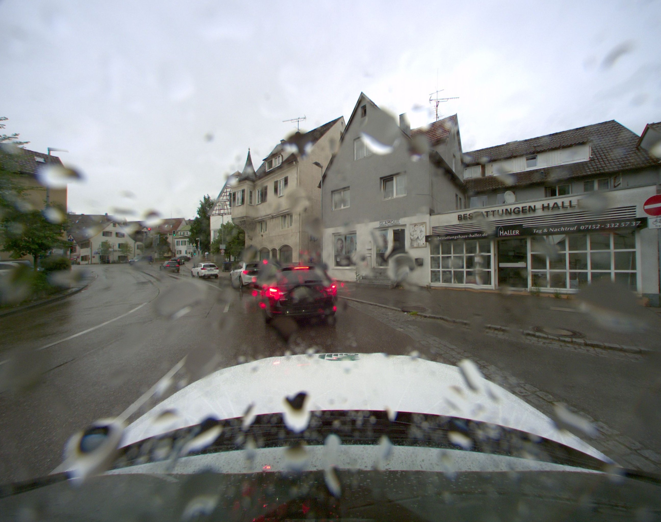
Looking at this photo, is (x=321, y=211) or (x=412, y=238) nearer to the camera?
(x=412, y=238)

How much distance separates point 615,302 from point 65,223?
78.4ft

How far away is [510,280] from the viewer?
14.1 metres

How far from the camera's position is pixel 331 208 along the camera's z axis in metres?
17.1

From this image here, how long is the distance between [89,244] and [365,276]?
257 ft

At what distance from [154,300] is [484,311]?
12.1 metres

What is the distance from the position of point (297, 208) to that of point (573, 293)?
16.4 m

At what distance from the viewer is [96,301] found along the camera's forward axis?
35.2ft

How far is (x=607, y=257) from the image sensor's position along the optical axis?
822cm

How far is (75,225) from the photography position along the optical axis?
1317 cm

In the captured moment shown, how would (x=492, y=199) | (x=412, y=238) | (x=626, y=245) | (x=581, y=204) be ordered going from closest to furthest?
(x=626, y=245) < (x=581, y=204) < (x=412, y=238) < (x=492, y=199)

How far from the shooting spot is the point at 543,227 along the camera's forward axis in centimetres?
913

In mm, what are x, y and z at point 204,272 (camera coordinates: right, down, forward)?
(-11918, 1198, 22652)

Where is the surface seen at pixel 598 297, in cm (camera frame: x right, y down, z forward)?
(882, 127, 828)

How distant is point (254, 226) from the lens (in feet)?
81.4

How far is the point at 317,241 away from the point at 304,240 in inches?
64.2

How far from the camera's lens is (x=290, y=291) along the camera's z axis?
18.0ft

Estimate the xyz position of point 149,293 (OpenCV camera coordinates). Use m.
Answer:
(-9.49, 1.72, 12.64)

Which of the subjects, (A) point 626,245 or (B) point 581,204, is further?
(B) point 581,204

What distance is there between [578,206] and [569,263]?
6.82 ft

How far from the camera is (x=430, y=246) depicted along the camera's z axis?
1238 centimetres

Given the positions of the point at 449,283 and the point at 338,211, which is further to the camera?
the point at 338,211

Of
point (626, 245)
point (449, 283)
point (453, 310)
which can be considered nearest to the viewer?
point (453, 310)
